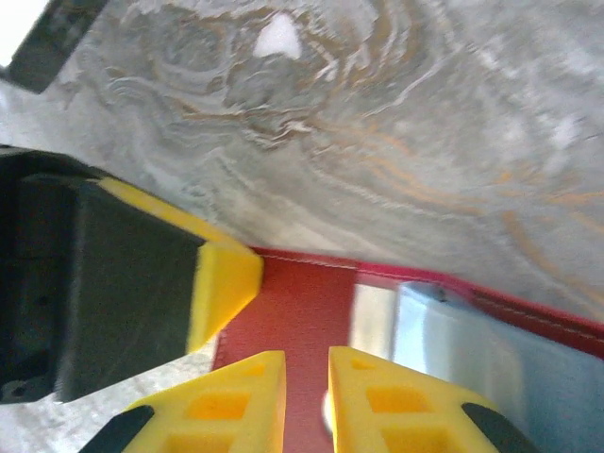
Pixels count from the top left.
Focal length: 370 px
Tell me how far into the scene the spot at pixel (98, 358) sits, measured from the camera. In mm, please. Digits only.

100

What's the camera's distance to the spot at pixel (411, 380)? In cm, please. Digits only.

7.2

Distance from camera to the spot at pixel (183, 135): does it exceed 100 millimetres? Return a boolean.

True

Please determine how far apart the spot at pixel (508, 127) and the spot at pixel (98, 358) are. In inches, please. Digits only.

5.3

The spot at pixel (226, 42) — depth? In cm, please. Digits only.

15.6

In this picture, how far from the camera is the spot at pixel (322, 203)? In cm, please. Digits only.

13.6

